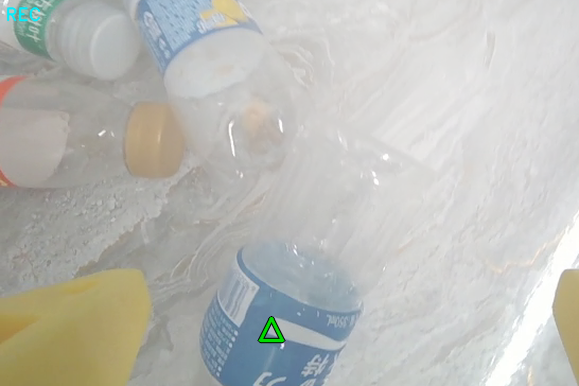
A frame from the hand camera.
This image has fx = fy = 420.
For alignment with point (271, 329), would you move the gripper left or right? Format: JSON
{"value": "left"}

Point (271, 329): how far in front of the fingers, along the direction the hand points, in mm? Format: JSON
{"value_mm": 45}

